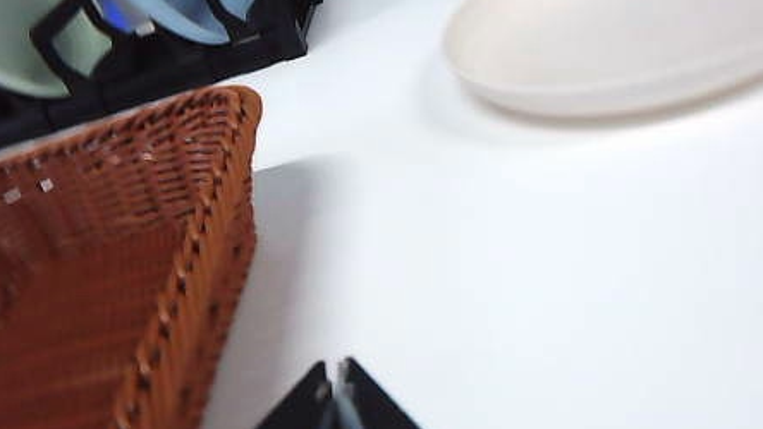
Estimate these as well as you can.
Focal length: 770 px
Determine the axial distance between the fingertips and the white plate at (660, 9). (in centimetres) Leave out the unit.

31.4

What's the approach-axis offset to the basket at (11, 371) from the fingertips in centimetres? Leave out the unit.

19.5

How far vertically does the white plate sit from the gripper's forward line, in the gripper's own frame in centimetres? Leave out the unit. Count down as positive.

-3.3

In order to align with the basket, should the arm translate left or right?

left

Looking at this frame, should the TCP go left to align with the white plate?

nope

